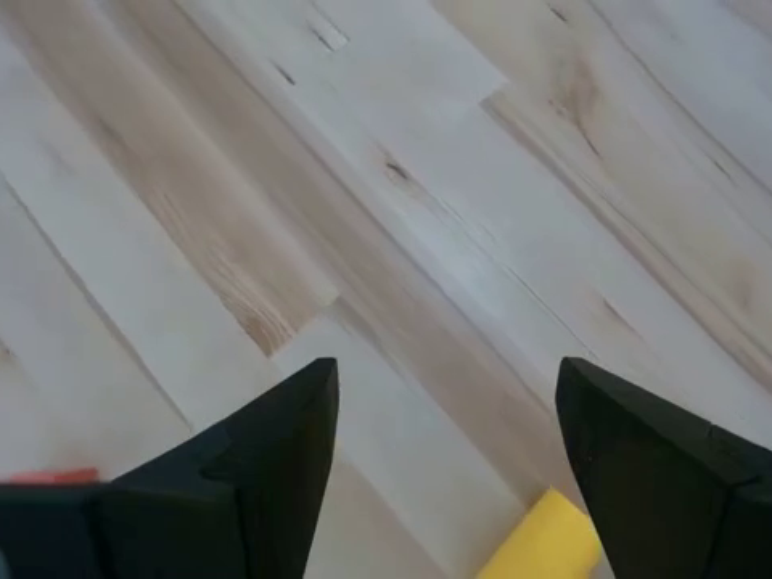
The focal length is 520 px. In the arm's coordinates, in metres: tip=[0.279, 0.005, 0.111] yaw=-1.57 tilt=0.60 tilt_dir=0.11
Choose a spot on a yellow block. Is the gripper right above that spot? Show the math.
Yellow block: pixel (550, 547)
Going straight down, the gripper lands at: (449, 400)
Offset right in the picture ≈ 0.037 m
Offset up in the picture ≈ -0.055 m
Picture right, in the arm's axes = (cos(yaw), sin(yaw)) = (cos(-1.57), sin(-1.57)) = (0.001, -1.000)
Picture up, in the arm's axes = (-sin(yaw), cos(yaw)) = (1.000, 0.001)
Move = offset right × picture right + offset up × picture up = 0.037 × (0.001, -1.000) + (-0.055) × (1.000, 0.001) = (-0.055, -0.037) m
Goal = tip + move = (0.279, 0.005) + (-0.055, -0.037) = (0.224, -0.032) m
Length of the move = √((-0.055)² + (-0.037)²) = 0.066 m
Lined up (within 0.02 m)? 0.066 ≥ 0.02, so no
